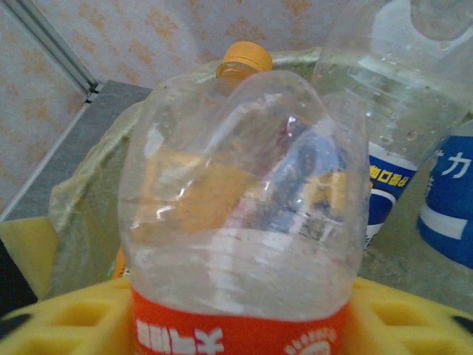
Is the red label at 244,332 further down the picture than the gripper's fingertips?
Yes.

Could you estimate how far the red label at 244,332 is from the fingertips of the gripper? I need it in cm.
Approx. 3.8 cm.

